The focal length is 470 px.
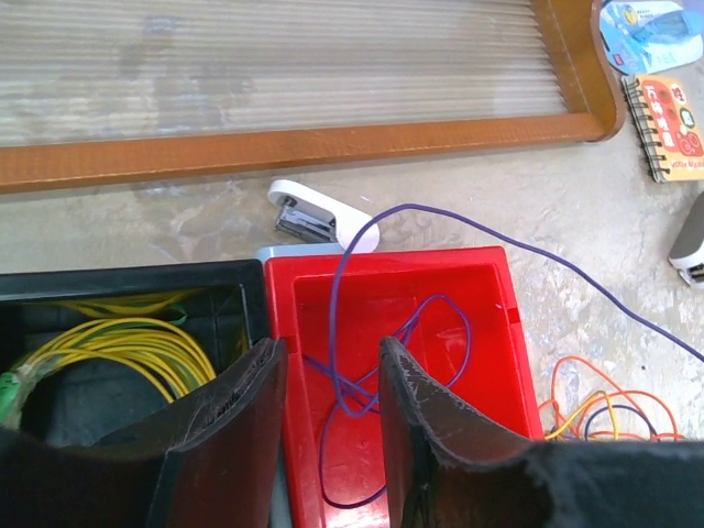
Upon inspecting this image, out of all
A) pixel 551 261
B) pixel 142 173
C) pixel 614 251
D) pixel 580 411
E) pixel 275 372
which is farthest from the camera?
pixel 614 251

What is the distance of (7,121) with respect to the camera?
23.7 centimetres

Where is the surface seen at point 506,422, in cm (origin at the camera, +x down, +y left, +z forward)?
(7.8, -7.5, 22.8)

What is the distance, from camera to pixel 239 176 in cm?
27.5

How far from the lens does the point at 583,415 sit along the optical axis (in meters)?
0.323

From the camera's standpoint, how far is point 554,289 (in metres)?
0.343

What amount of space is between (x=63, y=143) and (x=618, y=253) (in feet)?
1.269

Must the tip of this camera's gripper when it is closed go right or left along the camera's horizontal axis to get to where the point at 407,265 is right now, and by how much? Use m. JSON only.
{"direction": "right", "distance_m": 0.031}

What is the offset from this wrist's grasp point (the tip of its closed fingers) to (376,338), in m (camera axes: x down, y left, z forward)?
(0.017, -0.021, 0.130)

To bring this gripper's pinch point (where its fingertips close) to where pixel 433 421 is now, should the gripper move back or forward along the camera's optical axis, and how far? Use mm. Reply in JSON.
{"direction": "back", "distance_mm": 67}

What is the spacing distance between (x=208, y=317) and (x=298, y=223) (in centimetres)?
6.9

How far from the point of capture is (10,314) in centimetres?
18.2

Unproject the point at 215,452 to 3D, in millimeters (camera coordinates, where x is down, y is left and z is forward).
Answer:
(29, 21, 73)

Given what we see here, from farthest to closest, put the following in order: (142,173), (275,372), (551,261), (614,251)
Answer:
(614,251)
(551,261)
(142,173)
(275,372)

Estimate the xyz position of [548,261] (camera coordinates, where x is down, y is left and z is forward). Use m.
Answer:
(-0.002, -0.145, 0.347)

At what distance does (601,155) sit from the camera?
1.305 ft

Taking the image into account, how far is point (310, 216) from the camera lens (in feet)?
0.867

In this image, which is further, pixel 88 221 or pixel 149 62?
pixel 149 62

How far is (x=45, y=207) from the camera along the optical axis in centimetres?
23.4

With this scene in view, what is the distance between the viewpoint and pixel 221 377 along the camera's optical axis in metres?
0.105

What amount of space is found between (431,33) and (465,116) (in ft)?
0.236

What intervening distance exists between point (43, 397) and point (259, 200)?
5.68 inches

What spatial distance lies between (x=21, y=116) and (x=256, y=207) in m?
0.126

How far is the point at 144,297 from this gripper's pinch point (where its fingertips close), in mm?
84

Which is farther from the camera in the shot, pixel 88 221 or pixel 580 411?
pixel 580 411

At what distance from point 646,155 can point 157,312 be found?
424 millimetres

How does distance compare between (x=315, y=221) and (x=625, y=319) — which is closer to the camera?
(x=315, y=221)
